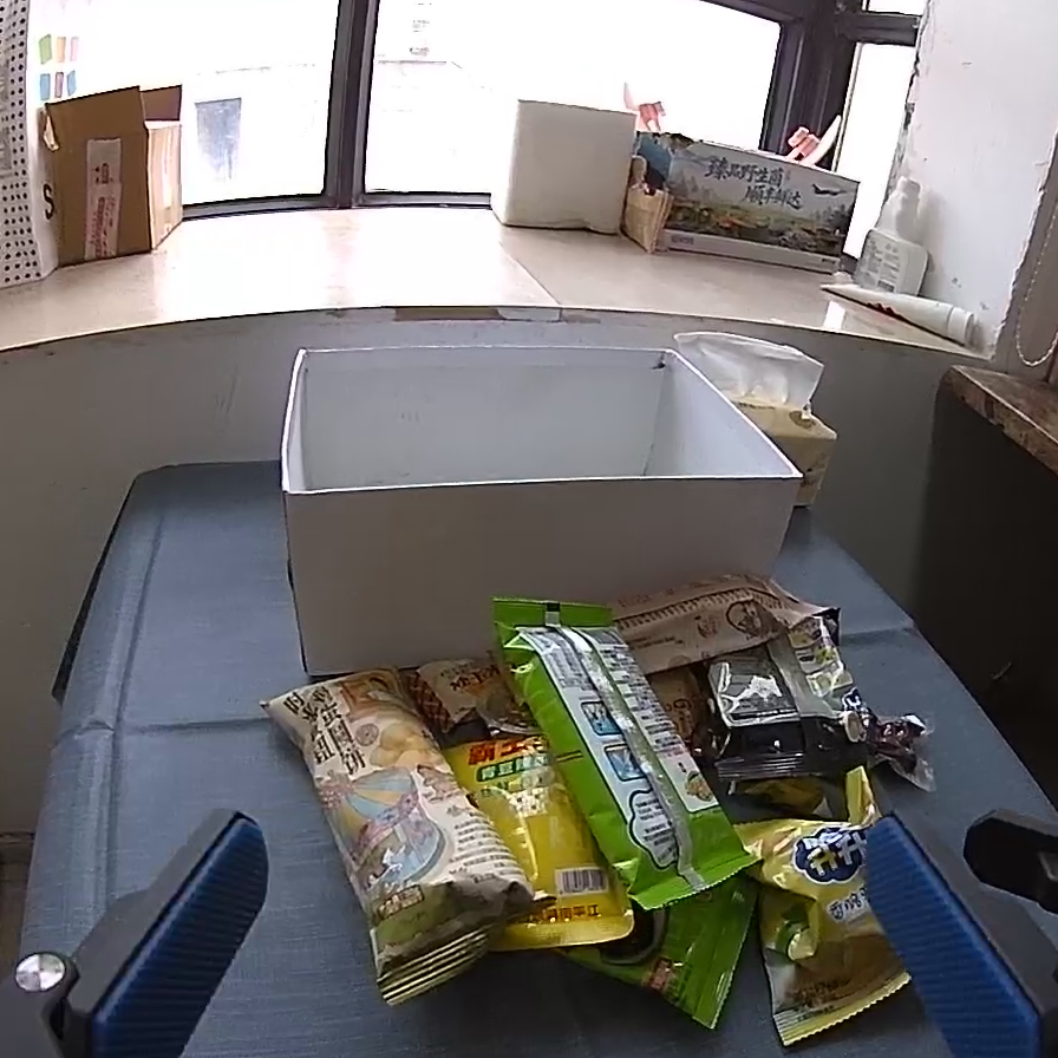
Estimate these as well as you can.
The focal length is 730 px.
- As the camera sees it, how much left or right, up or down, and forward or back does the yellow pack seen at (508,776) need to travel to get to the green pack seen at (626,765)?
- right 5.2 cm, then up 1.3 cm, then back 3.3 cm
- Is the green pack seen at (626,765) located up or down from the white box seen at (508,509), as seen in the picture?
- down
